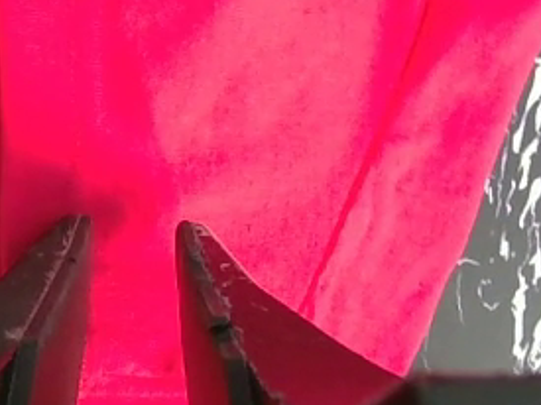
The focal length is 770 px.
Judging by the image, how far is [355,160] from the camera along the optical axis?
0.660 ft

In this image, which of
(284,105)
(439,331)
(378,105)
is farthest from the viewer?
(439,331)

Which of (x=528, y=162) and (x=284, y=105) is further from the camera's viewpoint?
(x=528, y=162)

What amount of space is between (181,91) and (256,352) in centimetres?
7.7

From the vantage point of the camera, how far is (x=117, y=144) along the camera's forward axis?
0.140 m

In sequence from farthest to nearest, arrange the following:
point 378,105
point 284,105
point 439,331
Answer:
point 439,331 → point 378,105 → point 284,105

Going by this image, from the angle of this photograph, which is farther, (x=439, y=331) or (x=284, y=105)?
(x=439, y=331)

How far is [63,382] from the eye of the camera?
0.115m

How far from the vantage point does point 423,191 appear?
0.742 ft

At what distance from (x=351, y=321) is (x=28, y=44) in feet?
0.421

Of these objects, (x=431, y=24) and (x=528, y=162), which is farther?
(x=528, y=162)

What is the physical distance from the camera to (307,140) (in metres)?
0.185

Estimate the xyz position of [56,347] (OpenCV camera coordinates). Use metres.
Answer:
(-0.029, 0.020, 0.104)

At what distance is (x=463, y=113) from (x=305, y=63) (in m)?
0.067

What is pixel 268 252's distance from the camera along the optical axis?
184 millimetres

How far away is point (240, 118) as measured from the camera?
166 millimetres

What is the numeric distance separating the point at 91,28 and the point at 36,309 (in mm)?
57

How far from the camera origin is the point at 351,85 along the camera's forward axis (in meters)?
0.193

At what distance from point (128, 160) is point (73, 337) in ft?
0.119

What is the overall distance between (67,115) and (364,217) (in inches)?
3.97

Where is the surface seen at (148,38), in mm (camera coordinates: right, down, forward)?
(-23, -31, 141)

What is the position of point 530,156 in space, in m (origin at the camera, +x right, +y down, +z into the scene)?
(0.094, -0.018, 0.302)

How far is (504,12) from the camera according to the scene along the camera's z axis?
224 mm
